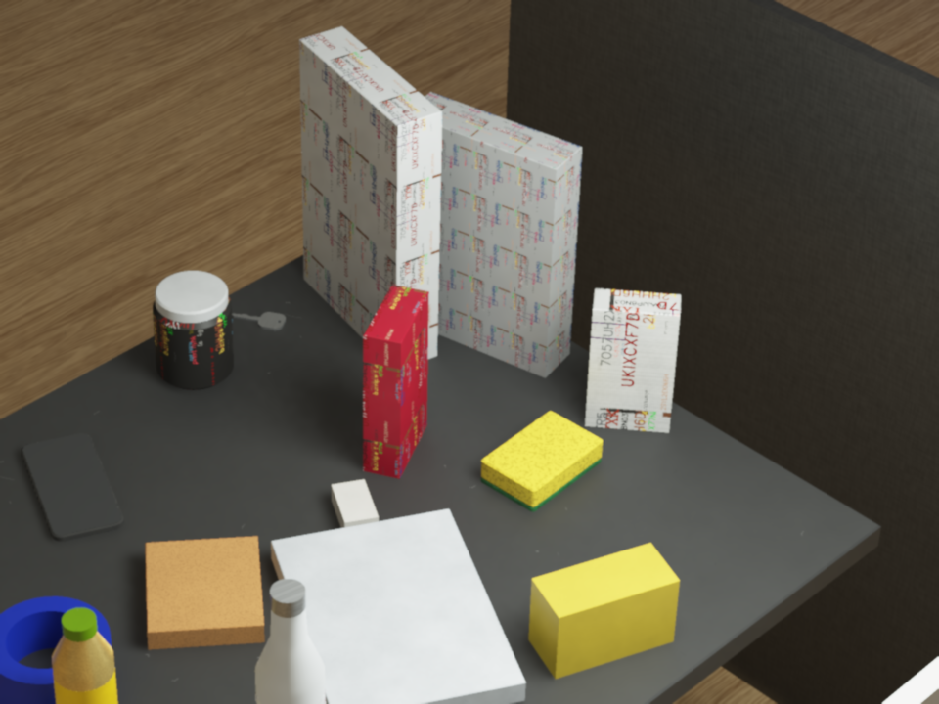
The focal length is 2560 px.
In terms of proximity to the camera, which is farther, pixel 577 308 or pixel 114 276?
pixel 114 276

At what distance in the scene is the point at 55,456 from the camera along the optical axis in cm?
261.7

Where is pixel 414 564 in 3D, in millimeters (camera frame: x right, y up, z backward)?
(-54, -206, -2476)

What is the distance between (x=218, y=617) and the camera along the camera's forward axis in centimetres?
241.2

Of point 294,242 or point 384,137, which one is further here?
point 294,242

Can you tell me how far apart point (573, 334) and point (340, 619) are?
2.852 feet

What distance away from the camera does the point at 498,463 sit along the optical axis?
8.496ft

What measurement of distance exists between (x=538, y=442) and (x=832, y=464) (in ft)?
1.60

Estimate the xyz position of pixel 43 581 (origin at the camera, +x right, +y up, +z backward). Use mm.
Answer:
(-413, -223, -2481)

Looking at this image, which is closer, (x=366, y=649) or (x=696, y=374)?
(x=366, y=649)

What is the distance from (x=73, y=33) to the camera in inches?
176.36

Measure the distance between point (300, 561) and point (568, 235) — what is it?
46.4cm

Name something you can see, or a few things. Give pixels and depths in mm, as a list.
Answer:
- box (395, 380): 2537 mm
- bottle (290, 652): 2163 mm

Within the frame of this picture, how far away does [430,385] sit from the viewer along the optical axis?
2.74 metres

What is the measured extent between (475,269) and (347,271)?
0.15 m

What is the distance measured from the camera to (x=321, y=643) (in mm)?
2387

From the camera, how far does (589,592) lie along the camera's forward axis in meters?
2.37

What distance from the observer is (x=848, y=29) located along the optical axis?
455.5 cm
